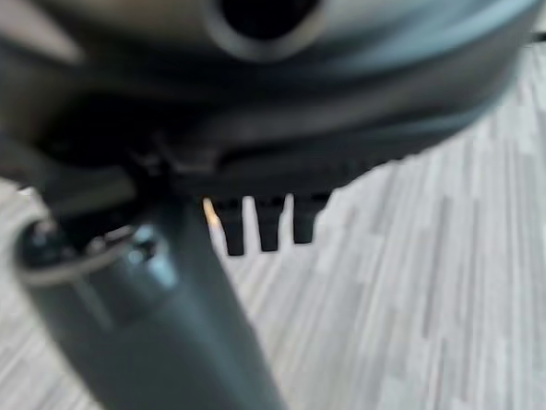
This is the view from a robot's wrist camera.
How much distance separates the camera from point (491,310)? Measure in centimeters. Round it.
I'd say 62 cm.

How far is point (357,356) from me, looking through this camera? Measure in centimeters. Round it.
58 cm, roughly.

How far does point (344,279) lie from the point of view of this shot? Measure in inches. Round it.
Point (344,279) sits about 28 in away.

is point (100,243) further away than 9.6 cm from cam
nope

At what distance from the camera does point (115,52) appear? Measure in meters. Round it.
I'd say 0.05 m.

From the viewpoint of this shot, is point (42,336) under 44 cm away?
nope

